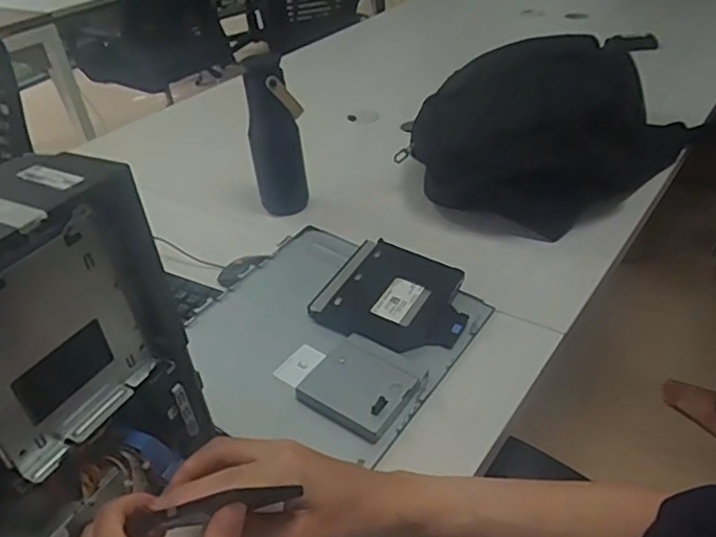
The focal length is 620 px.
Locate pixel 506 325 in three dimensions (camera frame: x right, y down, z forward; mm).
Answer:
(161, 62, 669)

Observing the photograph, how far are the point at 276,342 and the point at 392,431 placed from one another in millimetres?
168

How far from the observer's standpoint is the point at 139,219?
433 mm

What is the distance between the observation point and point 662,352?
1613 millimetres

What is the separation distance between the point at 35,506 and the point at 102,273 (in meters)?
0.18

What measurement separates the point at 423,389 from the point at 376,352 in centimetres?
6.6

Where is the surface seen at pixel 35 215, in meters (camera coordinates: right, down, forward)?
(-0.190, -0.031, 0.365)

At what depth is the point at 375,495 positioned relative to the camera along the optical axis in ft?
1.44

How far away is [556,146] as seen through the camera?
732 mm

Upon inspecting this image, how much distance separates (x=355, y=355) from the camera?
630 millimetres

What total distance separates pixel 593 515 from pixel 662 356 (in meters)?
1.29

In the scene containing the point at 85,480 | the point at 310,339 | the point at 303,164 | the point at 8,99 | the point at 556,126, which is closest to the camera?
the point at 85,480

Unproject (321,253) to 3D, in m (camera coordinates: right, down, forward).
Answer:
(-0.045, -0.018, 0.767)

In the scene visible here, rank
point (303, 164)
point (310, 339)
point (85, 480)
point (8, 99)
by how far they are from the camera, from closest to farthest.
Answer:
point (85, 480)
point (310, 339)
point (303, 164)
point (8, 99)

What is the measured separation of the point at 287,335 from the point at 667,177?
628 millimetres

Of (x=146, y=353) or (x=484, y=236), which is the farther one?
(x=484, y=236)

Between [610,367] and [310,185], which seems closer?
[310,185]

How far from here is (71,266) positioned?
16.35 inches

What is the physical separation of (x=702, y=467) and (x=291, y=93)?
48.35 inches

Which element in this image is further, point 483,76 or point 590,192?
point 483,76

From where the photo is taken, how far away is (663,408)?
1505 millimetres

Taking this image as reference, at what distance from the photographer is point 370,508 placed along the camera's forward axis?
1.436ft

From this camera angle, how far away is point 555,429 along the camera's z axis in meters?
1.50
